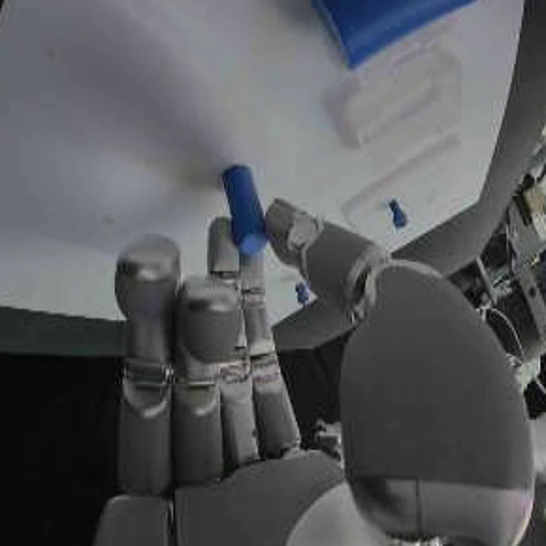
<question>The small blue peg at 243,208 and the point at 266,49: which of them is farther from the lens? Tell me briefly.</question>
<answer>Farther: the small blue peg at 243,208</answer>
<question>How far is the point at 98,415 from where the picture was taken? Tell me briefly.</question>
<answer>Somewhere near 0.287 m.</answer>
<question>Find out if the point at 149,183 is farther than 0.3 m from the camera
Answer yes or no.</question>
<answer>No</answer>
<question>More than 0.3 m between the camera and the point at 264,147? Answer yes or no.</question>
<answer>No</answer>
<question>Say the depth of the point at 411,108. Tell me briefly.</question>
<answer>Looks like 0.135 m.</answer>
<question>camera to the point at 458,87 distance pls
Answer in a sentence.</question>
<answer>That's 0.124 m.</answer>
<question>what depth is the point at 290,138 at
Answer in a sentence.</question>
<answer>The camera is 0.140 m from the point at 290,138.</answer>
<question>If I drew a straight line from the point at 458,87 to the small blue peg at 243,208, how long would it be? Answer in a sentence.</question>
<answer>I get 0.154 m.</answer>
